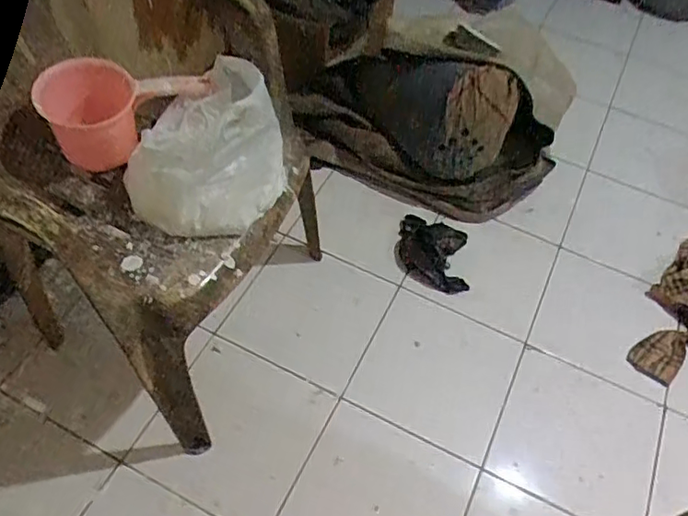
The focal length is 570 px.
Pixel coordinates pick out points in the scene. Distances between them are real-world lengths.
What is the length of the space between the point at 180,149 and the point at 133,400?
1.879 ft

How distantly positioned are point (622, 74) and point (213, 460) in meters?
1.991

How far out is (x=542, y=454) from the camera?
1.152m

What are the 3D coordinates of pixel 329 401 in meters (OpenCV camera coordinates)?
(-0.030, 0.295, 1.180)

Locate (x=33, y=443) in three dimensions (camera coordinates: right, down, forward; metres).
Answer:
(-0.612, 0.366, 1.131)

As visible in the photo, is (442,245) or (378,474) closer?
(378,474)

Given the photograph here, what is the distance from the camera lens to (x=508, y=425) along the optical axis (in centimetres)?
117.1

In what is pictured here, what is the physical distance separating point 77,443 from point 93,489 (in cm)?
11.1

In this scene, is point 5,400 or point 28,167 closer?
point 28,167

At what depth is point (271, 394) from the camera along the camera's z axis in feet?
3.850

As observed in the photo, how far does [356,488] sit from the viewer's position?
1.085 meters

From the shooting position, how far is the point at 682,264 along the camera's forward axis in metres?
1.451

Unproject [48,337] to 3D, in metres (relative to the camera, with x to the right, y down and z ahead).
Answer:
(-0.613, 0.165, 1.188)

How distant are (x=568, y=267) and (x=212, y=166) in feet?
3.206

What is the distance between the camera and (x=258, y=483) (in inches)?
42.62

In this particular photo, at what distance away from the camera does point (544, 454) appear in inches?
45.33

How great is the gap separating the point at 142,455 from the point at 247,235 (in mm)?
531

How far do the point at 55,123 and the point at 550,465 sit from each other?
1091 mm

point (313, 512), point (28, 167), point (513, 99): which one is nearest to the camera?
point (28, 167)

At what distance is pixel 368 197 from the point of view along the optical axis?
1432mm

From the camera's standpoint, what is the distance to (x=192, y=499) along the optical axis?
1054mm

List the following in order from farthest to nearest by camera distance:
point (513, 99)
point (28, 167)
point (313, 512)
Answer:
point (513, 99)
point (313, 512)
point (28, 167)

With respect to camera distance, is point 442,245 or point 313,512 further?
point 442,245
